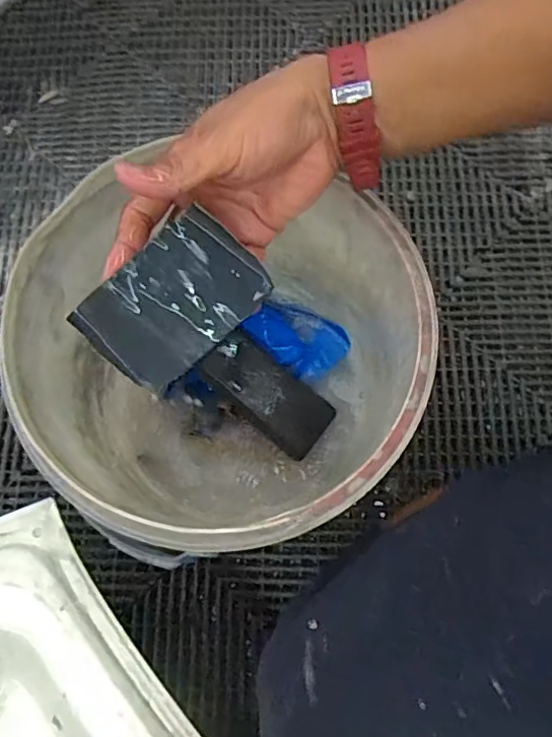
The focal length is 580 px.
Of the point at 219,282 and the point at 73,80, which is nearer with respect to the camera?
the point at 219,282

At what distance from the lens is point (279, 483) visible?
1.901 ft

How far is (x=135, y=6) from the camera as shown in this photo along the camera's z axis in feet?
2.784

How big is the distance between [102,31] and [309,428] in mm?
668

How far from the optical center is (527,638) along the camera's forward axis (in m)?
0.307

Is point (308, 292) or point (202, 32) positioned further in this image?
point (202, 32)

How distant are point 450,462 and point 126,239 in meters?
0.473

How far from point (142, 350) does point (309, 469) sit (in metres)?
0.280

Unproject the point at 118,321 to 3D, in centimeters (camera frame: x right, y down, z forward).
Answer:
(-9.4, -2.8, 34.6)

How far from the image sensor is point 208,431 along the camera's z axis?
600mm

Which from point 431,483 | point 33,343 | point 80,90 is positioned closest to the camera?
point 33,343

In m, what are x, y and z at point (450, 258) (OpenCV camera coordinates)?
(0.223, -0.141, 0.745)

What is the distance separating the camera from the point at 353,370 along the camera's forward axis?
61.3 centimetres

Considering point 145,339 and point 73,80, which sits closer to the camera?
point 145,339

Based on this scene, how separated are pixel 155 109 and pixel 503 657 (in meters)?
0.771

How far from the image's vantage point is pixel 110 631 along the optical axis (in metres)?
0.442

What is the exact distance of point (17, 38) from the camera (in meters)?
0.851

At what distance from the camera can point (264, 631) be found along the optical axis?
61.8cm

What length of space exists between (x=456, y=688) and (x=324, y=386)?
0.344m

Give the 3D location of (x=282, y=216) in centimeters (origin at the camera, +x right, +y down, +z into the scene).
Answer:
(0.4, -9.8, 37.5)

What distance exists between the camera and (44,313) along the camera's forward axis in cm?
44.2

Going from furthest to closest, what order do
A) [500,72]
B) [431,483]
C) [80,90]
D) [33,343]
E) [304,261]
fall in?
[80,90] > [431,483] > [304,261] > [33,343] > [500,72]

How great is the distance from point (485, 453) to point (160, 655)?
1.375 feet
